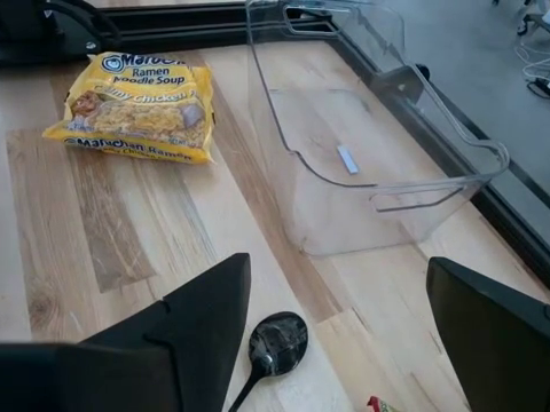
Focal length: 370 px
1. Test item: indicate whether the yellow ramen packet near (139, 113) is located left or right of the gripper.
left
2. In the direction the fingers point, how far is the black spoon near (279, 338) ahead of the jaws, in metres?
0.119
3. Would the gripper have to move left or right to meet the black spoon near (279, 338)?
left
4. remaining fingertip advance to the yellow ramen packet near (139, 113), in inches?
9.3
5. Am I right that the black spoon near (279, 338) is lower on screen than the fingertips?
yes
